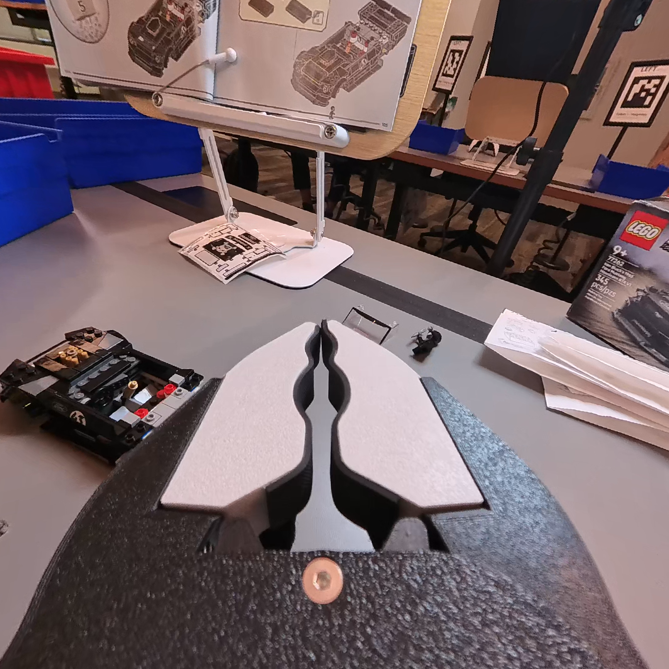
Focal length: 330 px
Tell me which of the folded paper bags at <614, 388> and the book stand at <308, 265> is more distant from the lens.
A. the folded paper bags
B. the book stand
B. the book stand
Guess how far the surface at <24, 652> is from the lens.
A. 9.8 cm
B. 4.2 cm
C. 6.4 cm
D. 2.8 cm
B. 4.2 cm
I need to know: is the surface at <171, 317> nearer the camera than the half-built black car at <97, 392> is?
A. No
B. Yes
A. No
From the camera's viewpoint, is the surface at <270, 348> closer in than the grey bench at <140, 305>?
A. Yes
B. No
A. Yes
